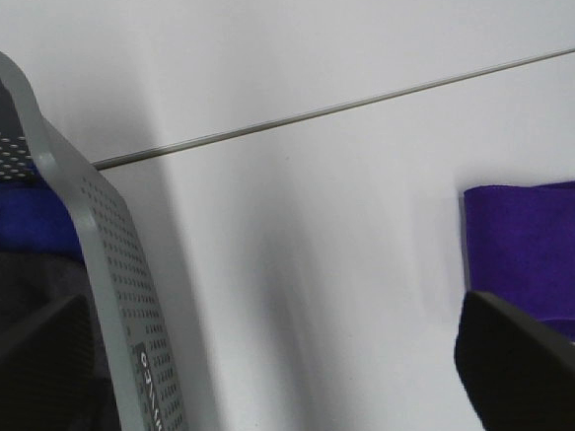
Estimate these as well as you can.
Can you tell me which is farther away, point (103, 253) or point (527, 390)?
point (103, 253)

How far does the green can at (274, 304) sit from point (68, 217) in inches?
not found

What's the length of the vector from point (53, 223) to point (42, 297) in inches?
2 in

